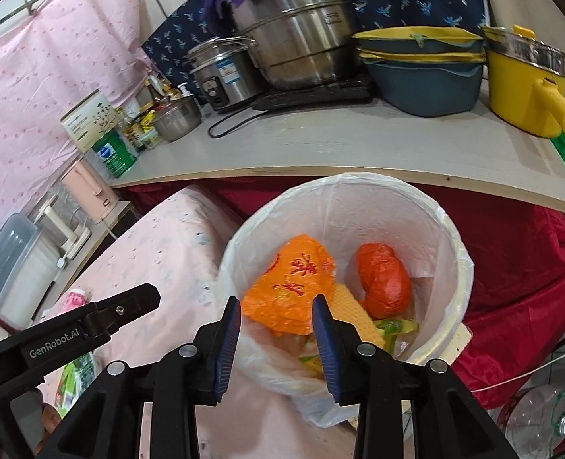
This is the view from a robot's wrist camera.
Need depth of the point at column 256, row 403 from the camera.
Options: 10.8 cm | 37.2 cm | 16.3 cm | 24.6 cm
16.3 cm

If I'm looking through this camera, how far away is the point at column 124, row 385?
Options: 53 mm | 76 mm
53 mm

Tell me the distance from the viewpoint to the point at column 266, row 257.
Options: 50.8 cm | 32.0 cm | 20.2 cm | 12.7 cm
32.0 cm

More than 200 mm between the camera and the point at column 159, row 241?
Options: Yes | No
Yes

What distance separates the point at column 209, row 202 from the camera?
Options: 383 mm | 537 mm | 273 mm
537 mm

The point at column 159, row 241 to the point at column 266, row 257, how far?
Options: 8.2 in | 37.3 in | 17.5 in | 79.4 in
8.2 in

